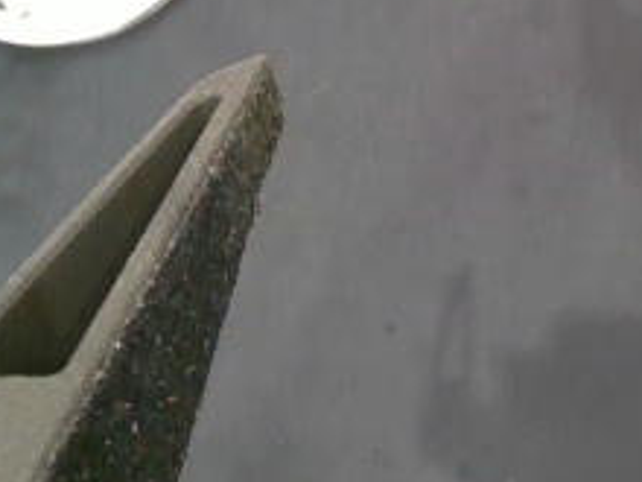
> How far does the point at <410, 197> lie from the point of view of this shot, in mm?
364 mm
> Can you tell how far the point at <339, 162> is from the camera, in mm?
372 mm
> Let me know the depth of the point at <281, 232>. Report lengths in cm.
37.7 cm
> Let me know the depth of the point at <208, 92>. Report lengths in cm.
11.9 cm
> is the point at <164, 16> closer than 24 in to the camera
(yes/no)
Yes
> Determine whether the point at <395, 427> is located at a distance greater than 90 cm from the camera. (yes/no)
No
